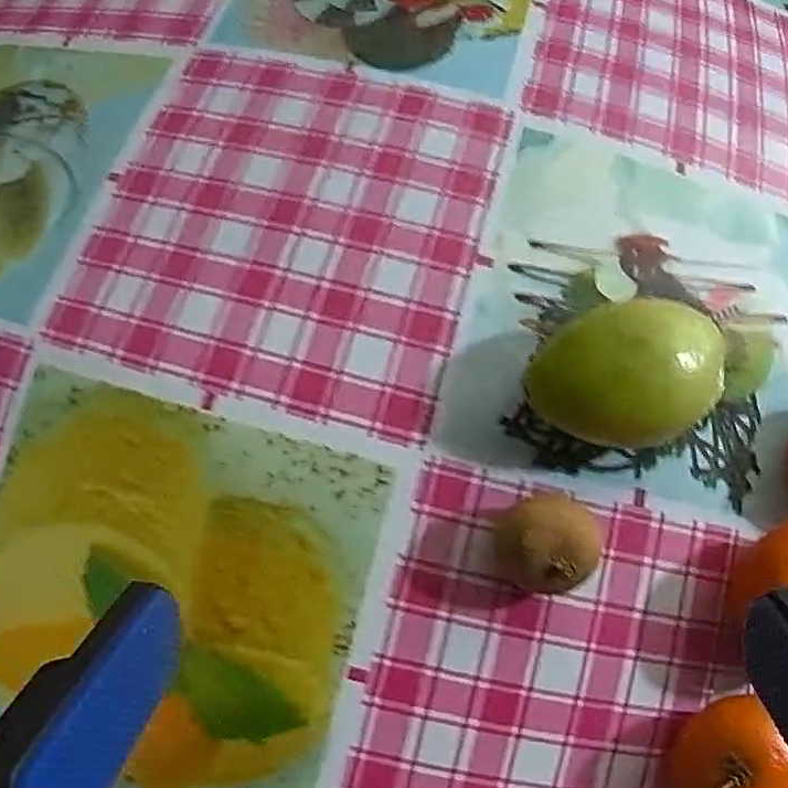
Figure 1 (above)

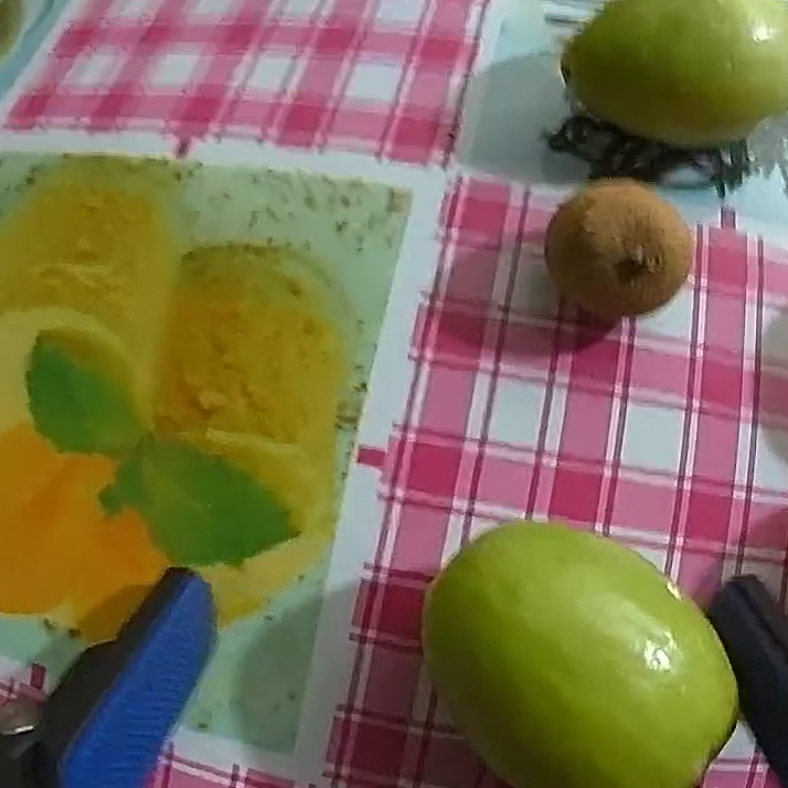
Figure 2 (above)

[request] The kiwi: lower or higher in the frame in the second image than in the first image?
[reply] higher
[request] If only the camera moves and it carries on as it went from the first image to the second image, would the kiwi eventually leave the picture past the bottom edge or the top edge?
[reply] the top edge
